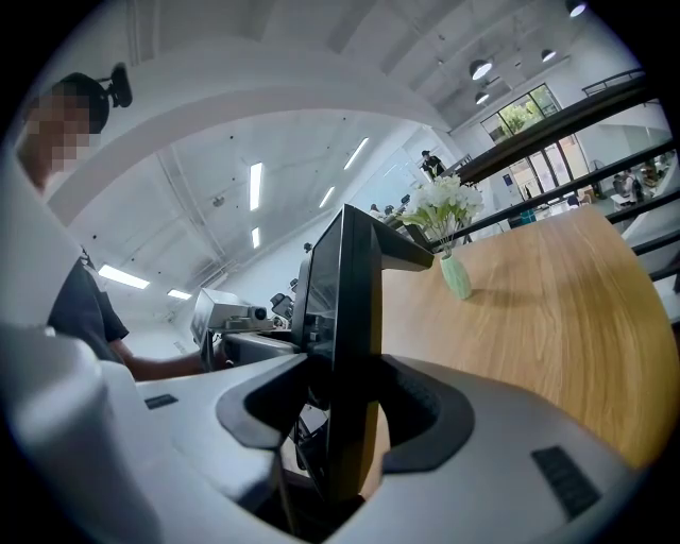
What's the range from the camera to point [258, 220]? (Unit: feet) 13.8 feet
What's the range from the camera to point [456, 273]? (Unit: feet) 1.1 feet
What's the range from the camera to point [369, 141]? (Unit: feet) 13.0 feet
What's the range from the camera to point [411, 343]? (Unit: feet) 1.2 feet
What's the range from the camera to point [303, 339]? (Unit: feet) 0.4 feet
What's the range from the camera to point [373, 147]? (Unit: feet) 13.8 feet
